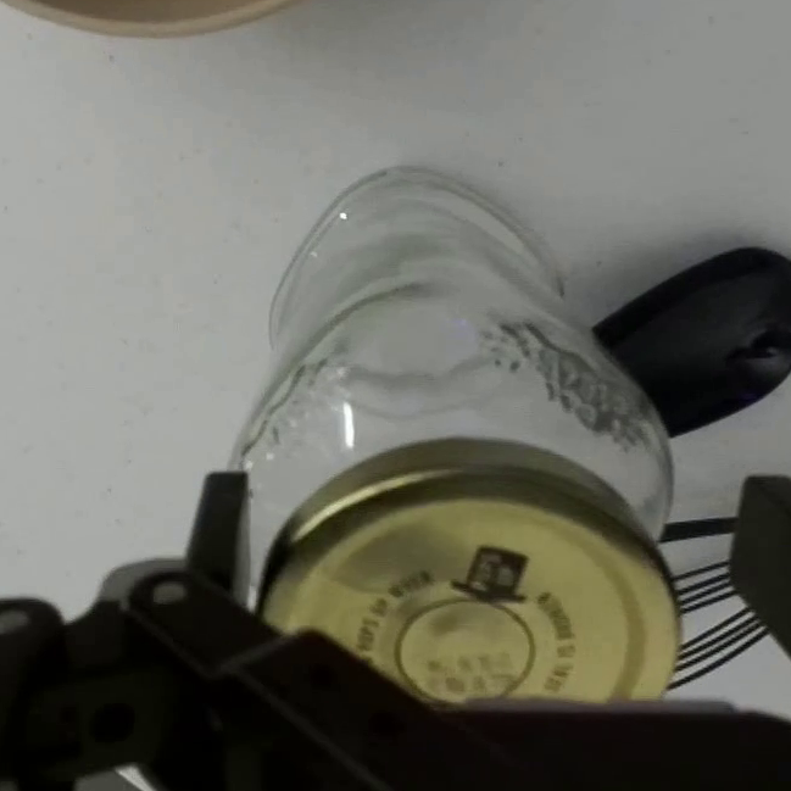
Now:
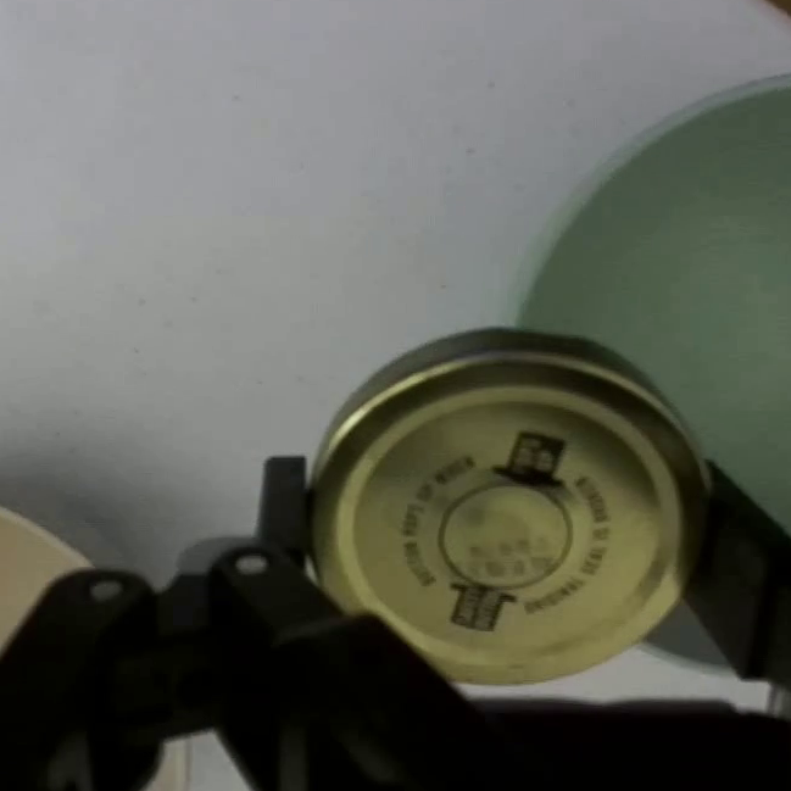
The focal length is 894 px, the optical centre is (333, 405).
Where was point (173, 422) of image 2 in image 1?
out of view
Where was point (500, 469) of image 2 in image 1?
moved
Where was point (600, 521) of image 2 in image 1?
moved
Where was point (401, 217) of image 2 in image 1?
out of view
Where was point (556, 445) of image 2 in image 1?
moved
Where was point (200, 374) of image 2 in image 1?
out of view
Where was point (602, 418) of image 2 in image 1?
moved
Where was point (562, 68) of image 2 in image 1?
out of view
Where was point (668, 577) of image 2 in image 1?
moved
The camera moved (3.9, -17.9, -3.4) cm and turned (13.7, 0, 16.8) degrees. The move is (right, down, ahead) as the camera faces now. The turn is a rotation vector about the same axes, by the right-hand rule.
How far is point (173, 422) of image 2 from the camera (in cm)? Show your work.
Match in image 1: out of view, so can't triangulate
Depth by eye ≈ 28.9 cm
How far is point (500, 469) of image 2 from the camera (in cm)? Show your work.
Match in image 1: it moved, so can't triangulate
Depth by eye ≈ 14.6 cm
